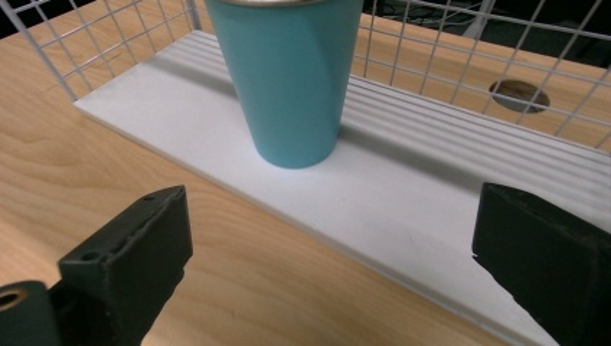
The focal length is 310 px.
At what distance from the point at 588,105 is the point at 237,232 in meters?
0.315

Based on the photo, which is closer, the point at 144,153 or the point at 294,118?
the point at 294,118

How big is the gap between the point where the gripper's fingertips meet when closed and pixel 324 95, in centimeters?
7.7

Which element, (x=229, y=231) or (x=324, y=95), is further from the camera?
(x=229, y=231)

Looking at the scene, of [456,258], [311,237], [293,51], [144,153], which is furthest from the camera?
[144,153]

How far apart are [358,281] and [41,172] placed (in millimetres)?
251

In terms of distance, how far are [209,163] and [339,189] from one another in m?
0.093

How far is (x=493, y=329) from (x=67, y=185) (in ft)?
0.956

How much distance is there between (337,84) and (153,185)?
0.153 m

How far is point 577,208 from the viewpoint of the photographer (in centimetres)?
18.9

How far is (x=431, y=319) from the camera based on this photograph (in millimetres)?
166

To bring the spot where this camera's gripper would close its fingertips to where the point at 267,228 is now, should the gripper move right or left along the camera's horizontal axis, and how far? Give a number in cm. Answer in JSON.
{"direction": "left", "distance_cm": 3.3}

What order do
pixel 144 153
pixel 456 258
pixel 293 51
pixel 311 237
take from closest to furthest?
pixel 293 51, pixel 456 258, pixel 311 237, pixel 144 153

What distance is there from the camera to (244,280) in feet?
0.598

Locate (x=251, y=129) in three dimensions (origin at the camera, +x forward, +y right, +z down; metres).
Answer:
(0.206, -0.035, -0.029)

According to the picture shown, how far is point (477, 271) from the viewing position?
16.6cm

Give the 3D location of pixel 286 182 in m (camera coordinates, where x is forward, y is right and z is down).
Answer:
(0.209, -0.013, 0.006)

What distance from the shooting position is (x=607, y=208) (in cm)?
18.8

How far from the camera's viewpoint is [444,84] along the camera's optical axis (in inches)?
11.64

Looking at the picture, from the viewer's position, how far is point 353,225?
186mm

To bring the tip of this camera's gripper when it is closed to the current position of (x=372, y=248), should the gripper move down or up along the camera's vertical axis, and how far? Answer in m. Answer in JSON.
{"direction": "down", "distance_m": 0.036}

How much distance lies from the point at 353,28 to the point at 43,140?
0.273m

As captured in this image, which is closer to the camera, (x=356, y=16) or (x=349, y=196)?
(x=356, y=16)

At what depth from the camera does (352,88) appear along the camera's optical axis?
0.890ft

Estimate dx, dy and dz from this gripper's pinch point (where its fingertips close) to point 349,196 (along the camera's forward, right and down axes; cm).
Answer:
(8.7, 1.9, 0.9)

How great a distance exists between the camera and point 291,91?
0.163 metres

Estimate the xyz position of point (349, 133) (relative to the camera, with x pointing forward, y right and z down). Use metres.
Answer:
(0.236, 0.033, -0.030)
